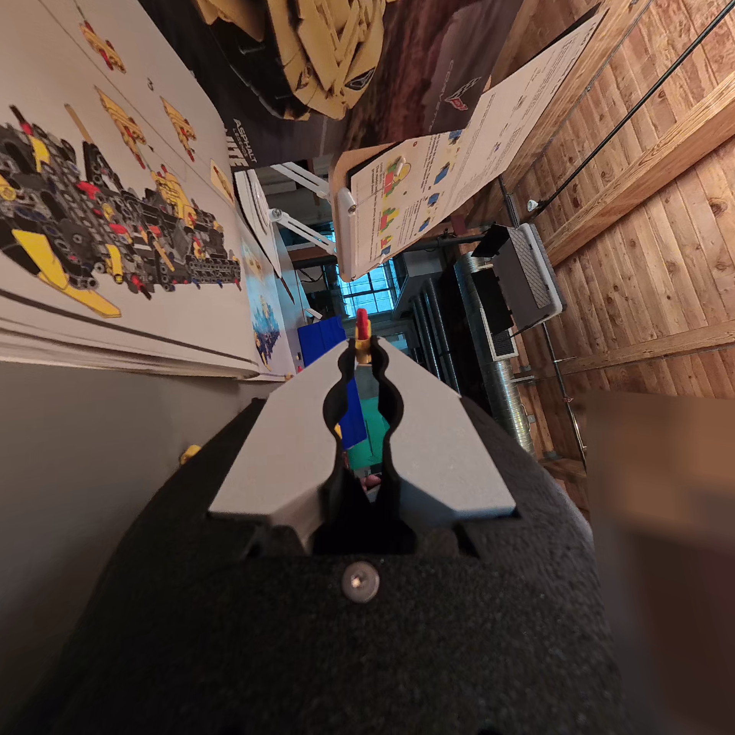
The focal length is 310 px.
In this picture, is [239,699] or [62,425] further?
[62,425]

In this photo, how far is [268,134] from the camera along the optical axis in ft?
0.891

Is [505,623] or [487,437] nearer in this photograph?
[505,623]

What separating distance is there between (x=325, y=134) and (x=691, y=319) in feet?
10.734

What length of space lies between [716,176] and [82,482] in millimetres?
3391

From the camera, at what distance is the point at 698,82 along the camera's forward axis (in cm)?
205.5

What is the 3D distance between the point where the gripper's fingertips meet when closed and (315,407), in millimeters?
69

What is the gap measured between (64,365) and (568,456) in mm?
5028

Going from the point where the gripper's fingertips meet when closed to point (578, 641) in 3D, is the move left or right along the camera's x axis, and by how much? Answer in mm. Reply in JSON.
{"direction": "right", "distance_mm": 30}

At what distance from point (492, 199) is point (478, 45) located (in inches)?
184.76

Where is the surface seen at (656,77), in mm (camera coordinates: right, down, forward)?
(2134, -2137, 2275)

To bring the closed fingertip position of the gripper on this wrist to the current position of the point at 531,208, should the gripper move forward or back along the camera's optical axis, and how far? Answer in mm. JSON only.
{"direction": "forward", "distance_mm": 3320}

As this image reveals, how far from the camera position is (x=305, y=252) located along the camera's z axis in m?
4.619

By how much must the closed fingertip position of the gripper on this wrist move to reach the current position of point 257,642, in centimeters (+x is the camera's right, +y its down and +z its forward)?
(-1.5, 5.3, -10.9)

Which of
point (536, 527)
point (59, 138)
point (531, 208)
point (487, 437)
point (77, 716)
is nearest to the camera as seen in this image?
point (77, 716)

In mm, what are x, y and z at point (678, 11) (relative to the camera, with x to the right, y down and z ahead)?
(2097, -2405, 2082)

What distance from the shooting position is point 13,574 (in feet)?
0.236

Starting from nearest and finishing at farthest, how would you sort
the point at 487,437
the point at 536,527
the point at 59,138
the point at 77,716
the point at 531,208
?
1. the point at 77,716
2. the point at 536,527
3. the point at 487,437
4. the point at 59,138
5. the point at 531,208

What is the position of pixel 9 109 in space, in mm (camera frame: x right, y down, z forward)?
(-106, -76, 91)

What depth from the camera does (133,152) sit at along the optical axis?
0.475 feet

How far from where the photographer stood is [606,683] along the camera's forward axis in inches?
1.58

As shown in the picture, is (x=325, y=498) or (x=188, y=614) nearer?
(x=188, y=614)

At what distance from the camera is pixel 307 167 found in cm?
183.3

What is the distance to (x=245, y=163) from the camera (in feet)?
0.977

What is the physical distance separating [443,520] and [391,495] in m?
0.016

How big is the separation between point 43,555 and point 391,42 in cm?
33.1

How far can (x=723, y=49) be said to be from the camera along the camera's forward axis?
6.243ft
